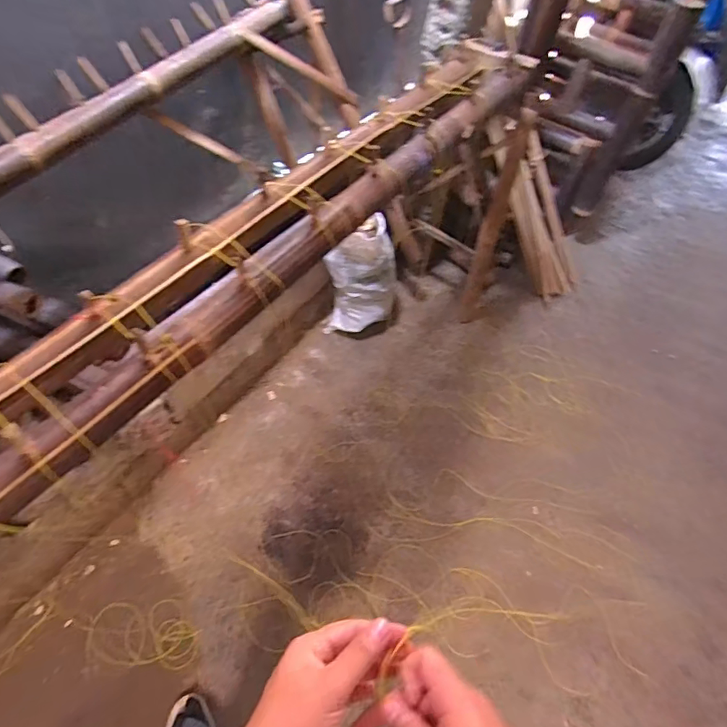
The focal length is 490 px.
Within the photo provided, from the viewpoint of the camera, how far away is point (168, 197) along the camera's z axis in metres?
1.73

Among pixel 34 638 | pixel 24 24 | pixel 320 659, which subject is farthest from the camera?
pixel 34 638

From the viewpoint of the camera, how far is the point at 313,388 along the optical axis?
1.69 m

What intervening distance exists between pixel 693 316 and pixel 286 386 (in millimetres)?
1628

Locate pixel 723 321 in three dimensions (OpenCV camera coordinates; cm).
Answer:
(142.2, -16.7, 193.6)

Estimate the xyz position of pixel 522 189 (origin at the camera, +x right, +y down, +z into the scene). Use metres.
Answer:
(0.582, -0.635, 1.791)

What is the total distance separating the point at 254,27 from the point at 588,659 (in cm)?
187.4

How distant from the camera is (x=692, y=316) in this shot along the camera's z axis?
1.96m

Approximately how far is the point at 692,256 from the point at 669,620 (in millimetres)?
1471

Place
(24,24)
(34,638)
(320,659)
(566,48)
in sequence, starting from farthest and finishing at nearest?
1. (566,48)
2. (34,638)
3. (24,24)
4. (320,659)

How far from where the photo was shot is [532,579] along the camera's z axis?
1397 millimetres

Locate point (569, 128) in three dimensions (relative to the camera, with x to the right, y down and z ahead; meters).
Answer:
(0.748, -0.850, 1.777)

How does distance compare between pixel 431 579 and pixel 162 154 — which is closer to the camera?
pixel 431 579

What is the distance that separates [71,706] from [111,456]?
59.4 centimetres

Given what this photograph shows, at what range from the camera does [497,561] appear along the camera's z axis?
56.10 inches

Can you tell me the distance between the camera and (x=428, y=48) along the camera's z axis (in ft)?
4.67

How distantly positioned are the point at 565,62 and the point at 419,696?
203.1 cm

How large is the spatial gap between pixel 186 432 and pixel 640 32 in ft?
7.16

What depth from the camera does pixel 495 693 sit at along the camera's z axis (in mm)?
1233

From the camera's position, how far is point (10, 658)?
1.21m

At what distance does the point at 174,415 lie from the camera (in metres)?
1.39

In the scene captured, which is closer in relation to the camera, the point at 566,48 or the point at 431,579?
the point at 431,579

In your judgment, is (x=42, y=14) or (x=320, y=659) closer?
(x=320, y=659)
